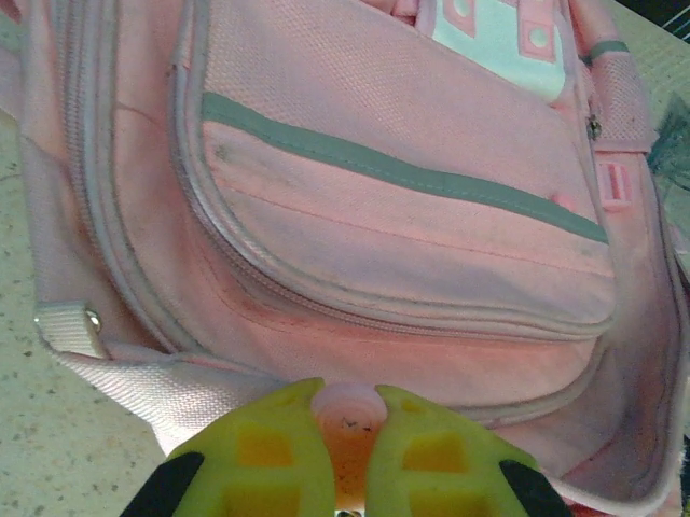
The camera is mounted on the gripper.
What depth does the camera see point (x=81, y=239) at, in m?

0.116 m

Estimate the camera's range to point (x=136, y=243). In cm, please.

11.6 cm

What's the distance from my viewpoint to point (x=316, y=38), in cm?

16.2 cm

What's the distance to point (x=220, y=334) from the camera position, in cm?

12.1 cm

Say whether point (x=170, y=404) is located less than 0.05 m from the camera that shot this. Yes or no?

no

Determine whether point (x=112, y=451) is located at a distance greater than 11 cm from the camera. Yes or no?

yes

